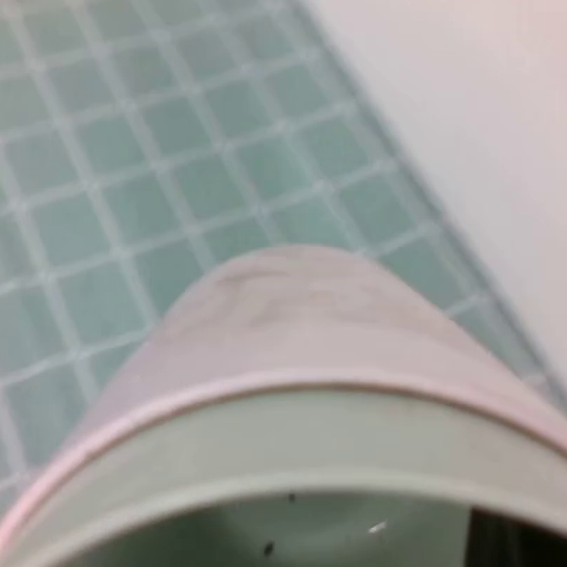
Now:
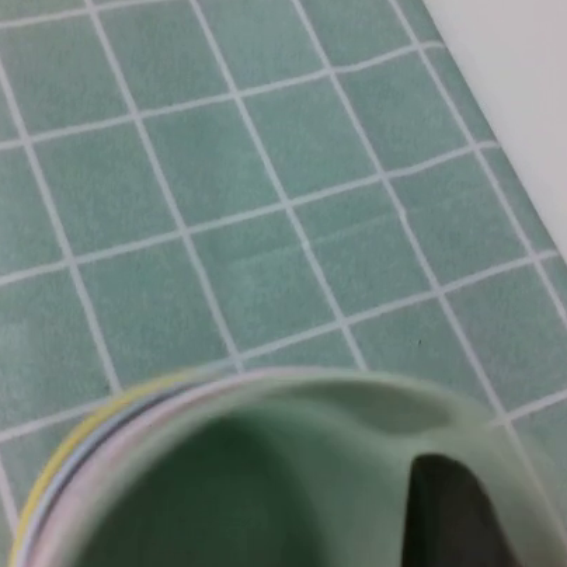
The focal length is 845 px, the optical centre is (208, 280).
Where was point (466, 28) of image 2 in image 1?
[467, 208]
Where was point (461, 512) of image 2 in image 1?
on the gripper
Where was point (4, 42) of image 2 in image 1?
[132, 256]
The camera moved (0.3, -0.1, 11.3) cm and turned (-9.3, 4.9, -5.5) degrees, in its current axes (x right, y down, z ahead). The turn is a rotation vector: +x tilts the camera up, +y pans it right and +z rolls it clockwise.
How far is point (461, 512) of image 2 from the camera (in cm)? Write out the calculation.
Same point in image 1: it moves with the camera, so can't triangulate
Estimated depth ≈ 9.4 cm
